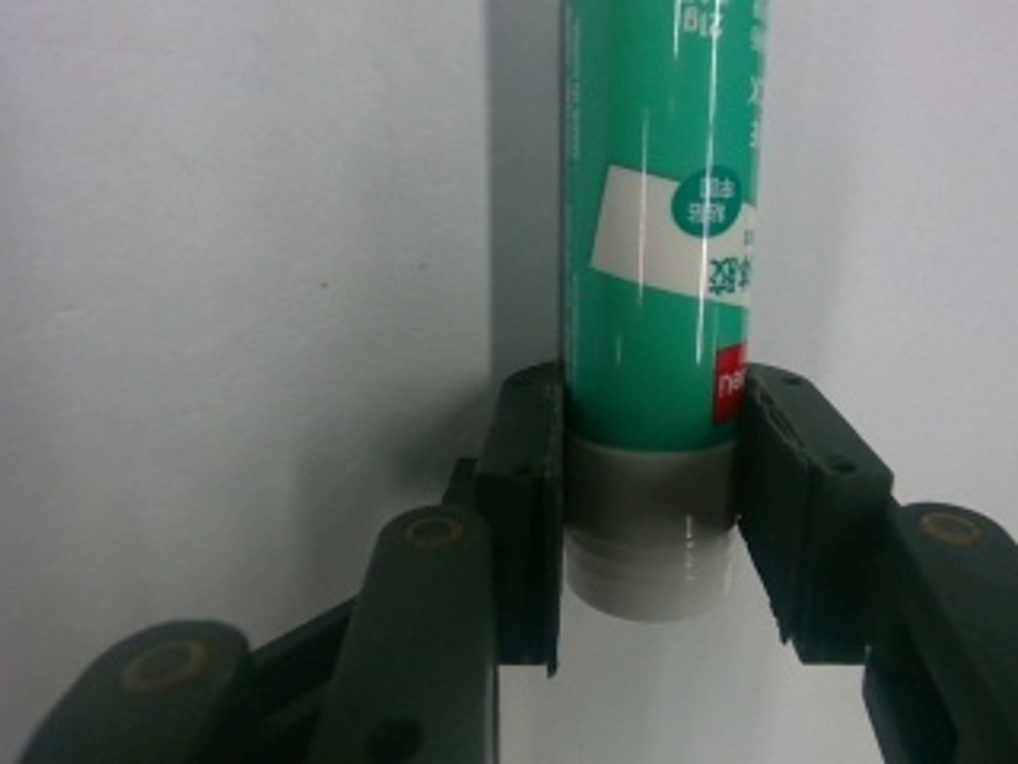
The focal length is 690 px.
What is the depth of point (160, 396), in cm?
8.5
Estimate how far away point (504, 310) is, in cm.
10.1
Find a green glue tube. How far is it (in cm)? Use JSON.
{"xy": [660, 55], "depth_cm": 6.6}
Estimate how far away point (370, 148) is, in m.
0.09
